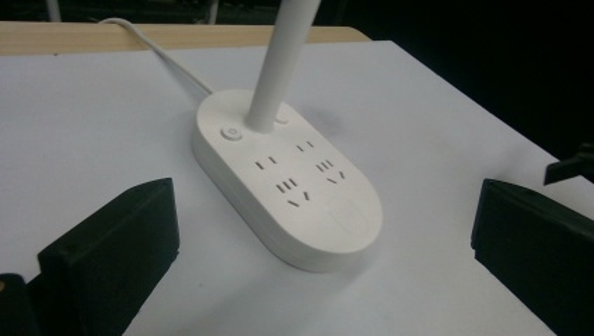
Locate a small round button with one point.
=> 230,132
